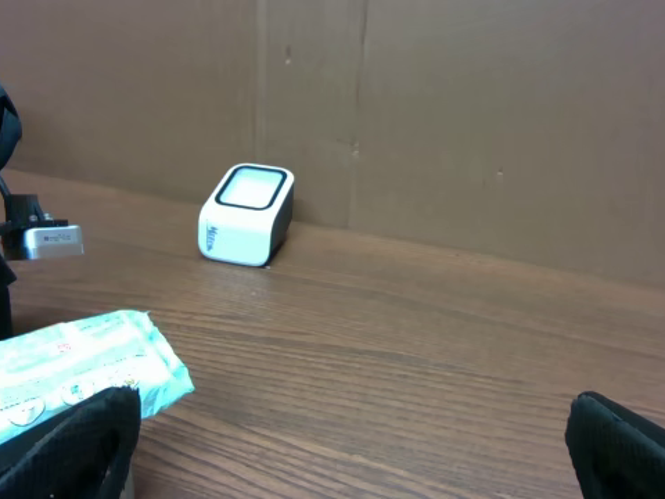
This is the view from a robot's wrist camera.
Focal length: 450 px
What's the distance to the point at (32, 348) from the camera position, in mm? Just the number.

220

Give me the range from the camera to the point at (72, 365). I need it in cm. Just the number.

21.7

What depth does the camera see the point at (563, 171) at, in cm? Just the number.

53.6

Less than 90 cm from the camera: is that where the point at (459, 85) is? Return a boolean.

True

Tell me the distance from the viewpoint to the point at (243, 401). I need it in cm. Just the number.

34.3

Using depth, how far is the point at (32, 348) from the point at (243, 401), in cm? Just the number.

16.0

